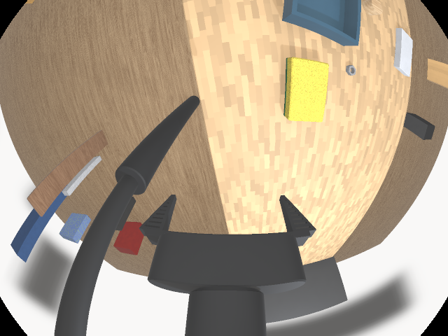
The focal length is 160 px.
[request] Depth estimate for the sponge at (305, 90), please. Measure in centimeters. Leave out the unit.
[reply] 21.5
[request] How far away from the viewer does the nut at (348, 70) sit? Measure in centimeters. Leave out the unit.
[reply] 19.7
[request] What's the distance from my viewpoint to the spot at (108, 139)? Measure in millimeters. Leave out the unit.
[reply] 1237
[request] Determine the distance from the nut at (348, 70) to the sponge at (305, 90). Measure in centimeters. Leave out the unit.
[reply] 11.9
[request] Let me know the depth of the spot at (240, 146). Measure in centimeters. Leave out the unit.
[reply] 31.0
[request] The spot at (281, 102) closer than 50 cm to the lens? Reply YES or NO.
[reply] YES.
